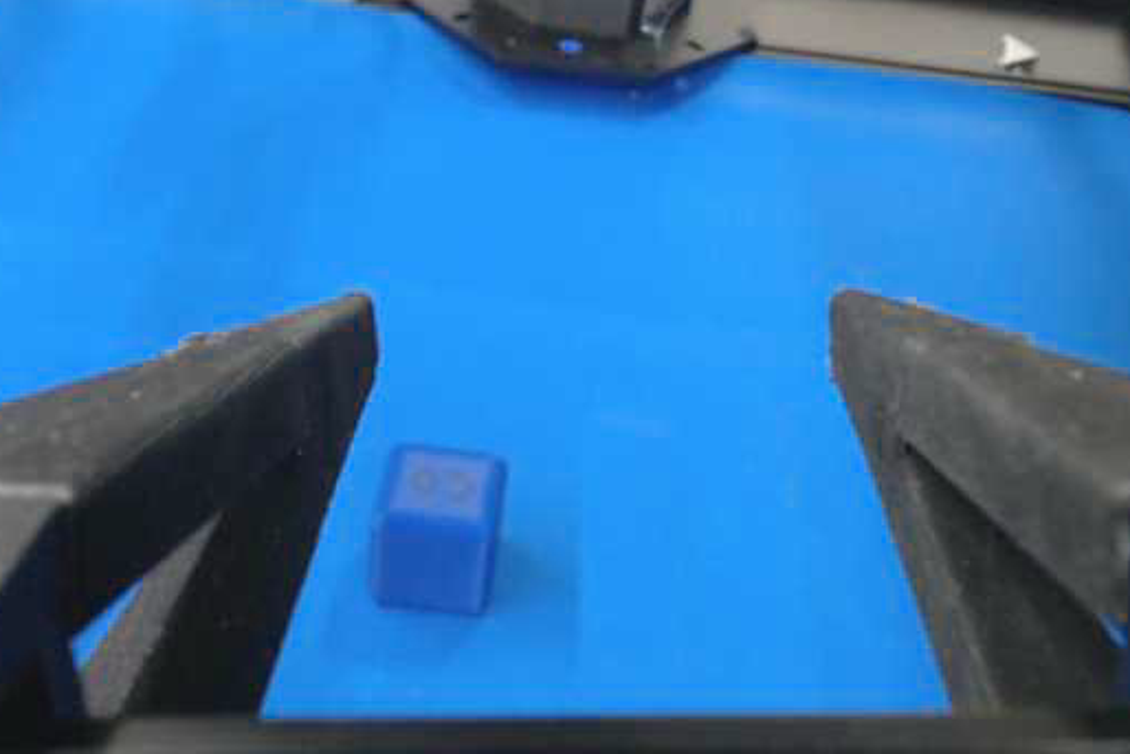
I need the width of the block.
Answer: 3.7 cm
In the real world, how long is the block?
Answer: 5.5 cm
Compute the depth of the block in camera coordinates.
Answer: 44.6 cm
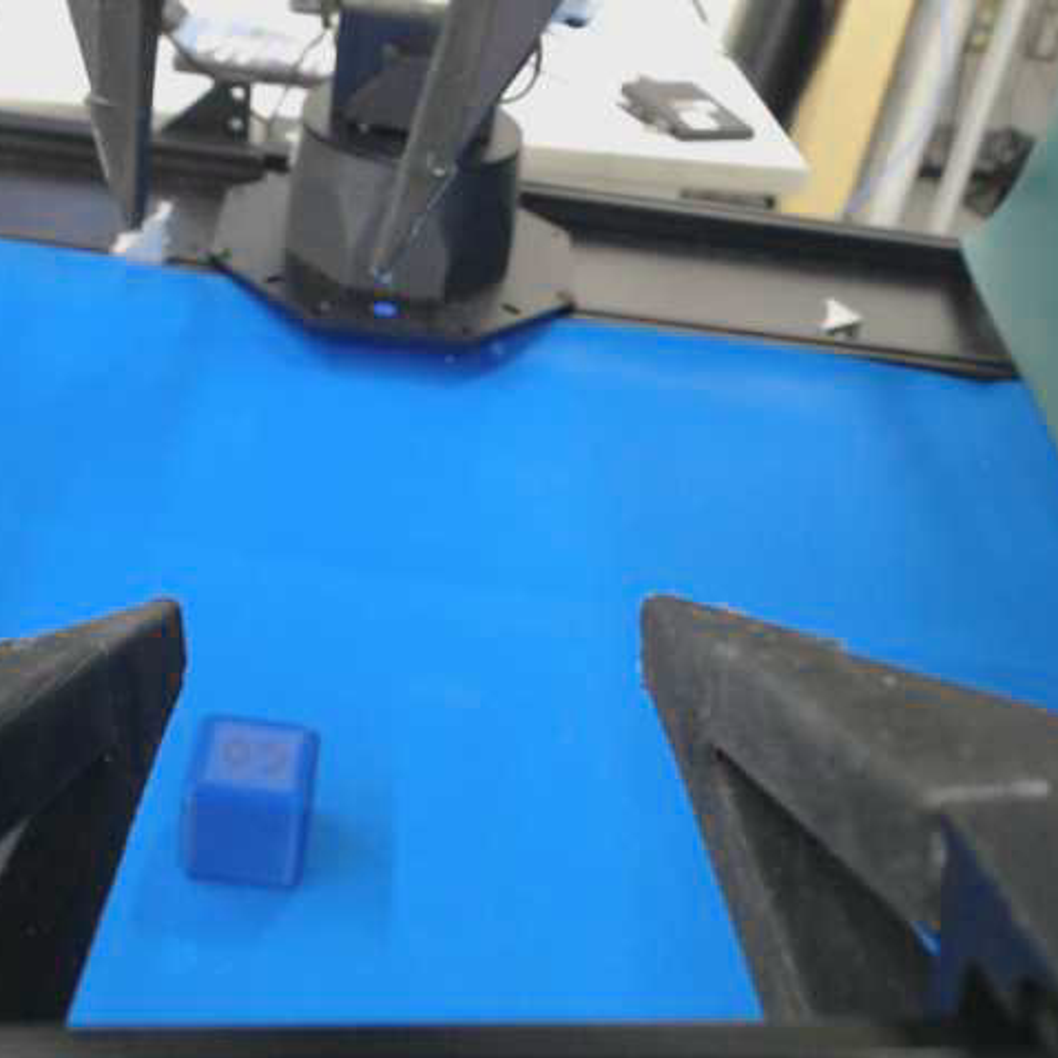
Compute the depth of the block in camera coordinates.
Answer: 44.1 cm
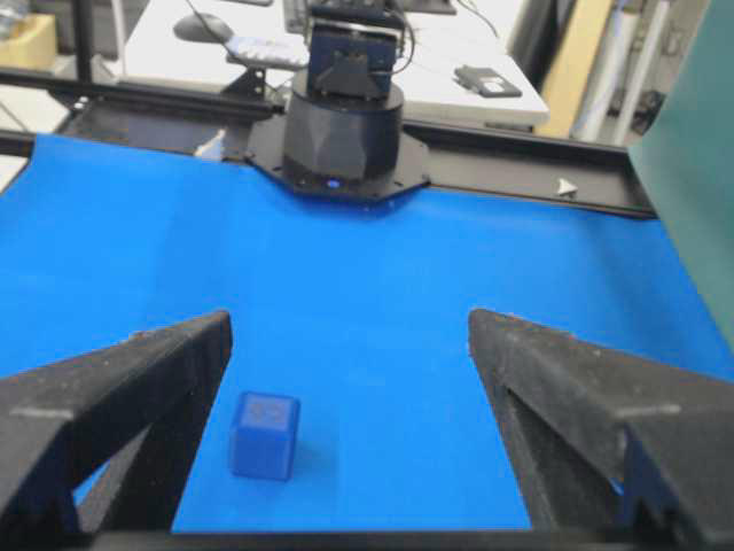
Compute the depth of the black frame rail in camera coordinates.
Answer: 86.9 cm
